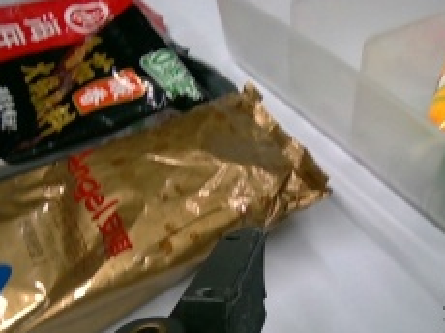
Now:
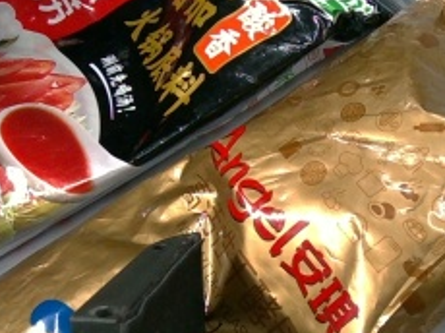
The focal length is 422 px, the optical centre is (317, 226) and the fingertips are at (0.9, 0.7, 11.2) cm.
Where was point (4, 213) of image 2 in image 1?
out of view
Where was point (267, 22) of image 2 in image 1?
[129, 89]
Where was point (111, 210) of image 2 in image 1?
out of view
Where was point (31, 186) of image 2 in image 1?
out of view
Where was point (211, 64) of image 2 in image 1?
[83, 109]
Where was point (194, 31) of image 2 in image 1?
[75, 85]
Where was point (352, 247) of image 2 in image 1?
[137, 213]
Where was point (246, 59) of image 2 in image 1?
[109, 110]
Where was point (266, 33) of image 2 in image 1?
[126, 97]
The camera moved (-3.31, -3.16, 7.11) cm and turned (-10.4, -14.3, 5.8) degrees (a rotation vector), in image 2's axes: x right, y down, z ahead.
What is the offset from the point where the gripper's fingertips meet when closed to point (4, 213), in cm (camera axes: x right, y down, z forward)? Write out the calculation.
In image 1: out of view, so can't triangulate
Estimated depth ≈ 12.4 cm
Right of the camera = (x − centre x) × depth / focal length = (4 − 317) × 12.4 / 422 = -9.2 cm
Down from the camera = (y − centre y) × depth / focal length = (213 − 226) × 12.4 / 422 = -0.4 cm
Offset = (right, down, depth) − fingertips = (-9.2, -0.4, 12.4) − (0.9, 0.7, 11.2) = (-10.1, -1.1, 1.2) cm
If I closed now, would that point be between the fingertips? no
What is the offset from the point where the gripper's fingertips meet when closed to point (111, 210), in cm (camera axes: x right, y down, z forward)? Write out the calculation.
In image 1: out of view, so can't triangulate
Estimated depth ≈ 12.3 cm
Right of the camera = (x − centre x) × depth / focal length = (111 − 317) × 12.3 / 422 = -6.0 cm
Down from the camera = (y − centre y) × depth / focal length = (210 − 226) × 12.3 / 422 = -0.5 cm
Offset = (right, down, depth) − fingertips = (-6.0, -0.5, 12.3) − (0.9, 0.7, 11.2) = (-6.9, -1.2, 1.1) cm
If I closed now, would that point be between the fingertips? no
